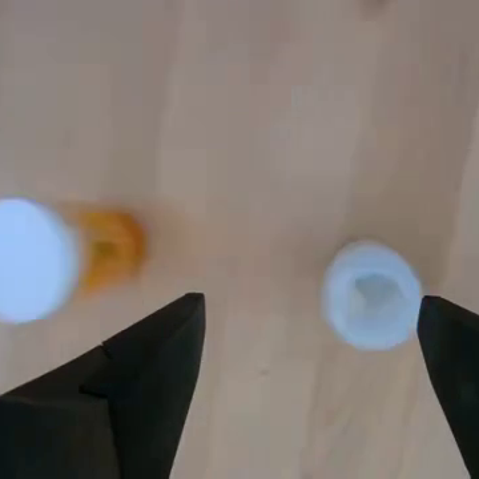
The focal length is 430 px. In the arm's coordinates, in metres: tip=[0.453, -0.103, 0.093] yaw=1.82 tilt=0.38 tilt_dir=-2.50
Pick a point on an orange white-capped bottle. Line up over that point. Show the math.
Orange white-capped bottle: pixel (44, 260)
Where the gripper would land: (326, 285)
Error right in the picture ≈ -0.098 m
Error up in the picture ≈ 0.014 m
Picture right, in the arm's axes = (cos(yaw), sin(yaw)) = (cos(1.82), sin(1.82)) = (-0.247, 0.969)
Picture up, in the arm's axes = (-sin(yaw), cos(yaw)) = (-0.969, -0.247)
Move = error right × picture right + error up × picture up = -0.098 × (-0.247, 0.969) + 0.014 × (-0.969, -0.247) = (0.011, -0.098) m
Target = tip + move = (0.453, -0.103) + (0.011, -0.098) = (0.464, -0.201) m
Distance to move = √(0.011² + (-0.098)²) = 0.099 m
Already lined up (within 0.02 m)? 0.099 ≥ 0.02, so no
